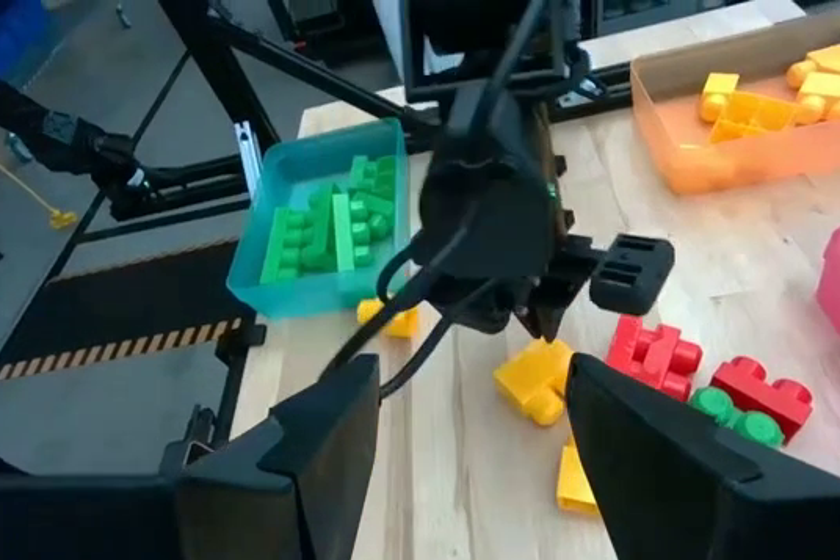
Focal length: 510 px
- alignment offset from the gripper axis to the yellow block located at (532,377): Right 0.072 metres and down 0.163 metres
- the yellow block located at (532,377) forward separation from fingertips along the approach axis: 0.272 metres
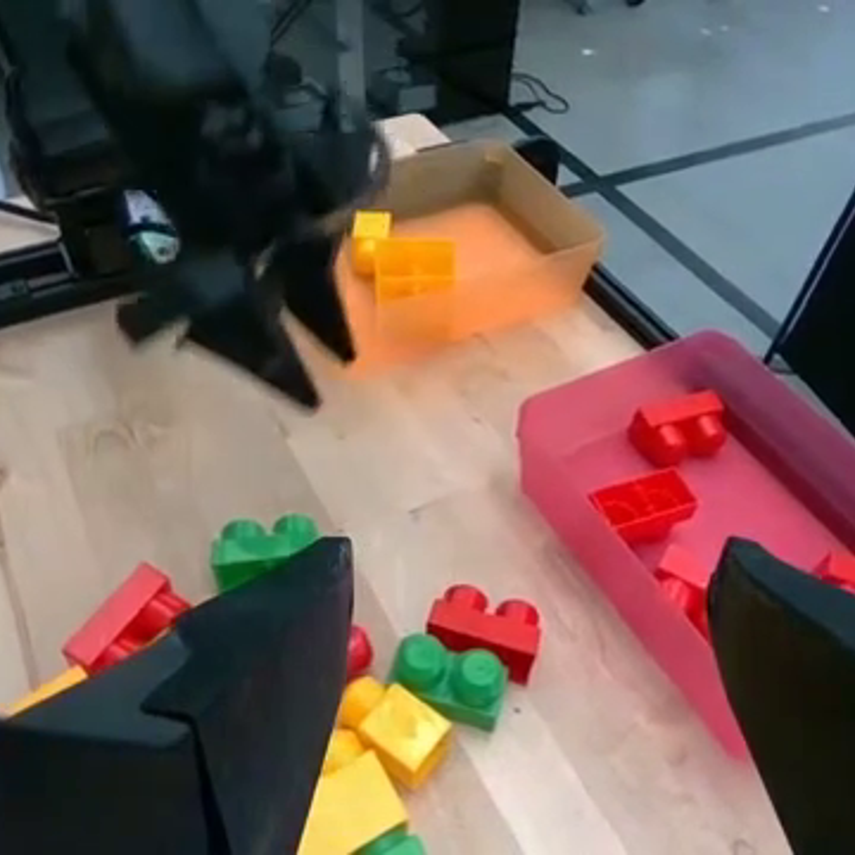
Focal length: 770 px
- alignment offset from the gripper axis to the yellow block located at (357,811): Left 0.062 metres and down 0.240 metres
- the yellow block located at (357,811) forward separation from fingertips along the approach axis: 0.181 metres
